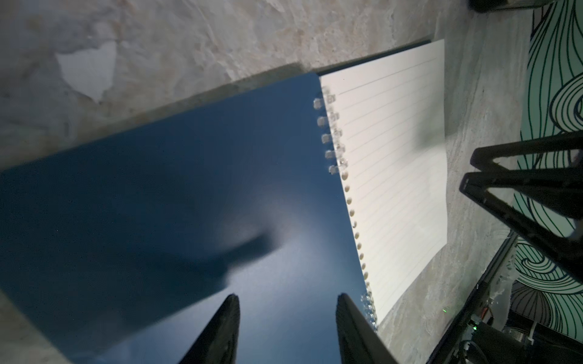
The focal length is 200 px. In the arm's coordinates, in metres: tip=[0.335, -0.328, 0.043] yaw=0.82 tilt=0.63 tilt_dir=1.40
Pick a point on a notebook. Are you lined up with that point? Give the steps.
Notebook: at (203, 206)
Going straight down, the gripper lands at: (259, 266)
Gap right in the image: about -0.029 m
Gap up in the image: about 0.039 m
Image right, in the arm's axes = (cos(yaw), sin(yaw)) = (cos(0.82), sin(0.82)) = (0.682, 0.731)
Image up, in the arm's axes = (-sin(yaw), cos(yaw)) = (-0.731, 0.682)
Move = gap right * image right + gap up * image up = -0.029 * (0.682, 0.731) + 0.039 * (-0.731, 0.682) = (-0.048, 0.005) m
Target = tip + move = (0.335, -0.328) + (-0.048, 0.005) = (0.287, -0.323) m
Length of the move = sqrt((-0.048)^2 + 0.005^2) = 0.048 m
Lined up (within 0.02 m)? 0.048 >= 0.02, so no
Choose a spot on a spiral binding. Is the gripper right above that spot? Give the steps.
Spiral binding: at (326, 122)
Going straight down, the gripper lands at: (259, 266)
Gap right in the image: about 0.046 m
Gap up in the image: about 0.083 m
Image right, in the arm's axes = (cos(yaw), sin(yaw)) = (cos(0.82), sin(0.82)) = (0.682, 0.731)
Image up, in the arm's axes = (-sin(yaw), cos(yaw)) = (-0.731, 0.682)
Move = gap right * image right + gap up * image up = 0.046 * (0.682, 0.731) + 0.083 * (-0.731, 0.682) = (-0.029, 0.090) m
Target = tip + move = (0.335, -0.328) + (-0.029, 0.090) = (0.306, -0.238) m
Length of the move = sqrt((-0.029)^2 + 0.090^2) = 0.095 m
Lined up (within 0.02 m)? 0.095 >= 0.02, so no
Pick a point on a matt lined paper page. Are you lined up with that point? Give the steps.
Matt lined paper page: at (387, 105)
Going straight down, the gripper lands at: (259, 266)
Gap right in the image: about 0.110 m
Gap up in the image: about 0.100 m
Image right, in the arm's axes = (cos(yaw), sin(yaw)) = (cos(0.82), sin(0.82)) = (0.682, 0.731)
Image up, in the arm's axes = (-sin(yaw), cos(yaw)) = (-0.731, 0.682)
Move = gap right * image right + gap up * image up = 0.110 * (0.682, 0.731) + 0.100 * (-0.731, 0.682) = (0.002, 0.149) m
Target = tip + move = (0.335, -0.328) + (0.002, 0.149) = (0.337, -0.179) m
Length of the move = sqrt(0.002^2 + 0.149^2) = 0.149 m
Lined up (within 0.02 m)? 0.149 >= 0.02, so no
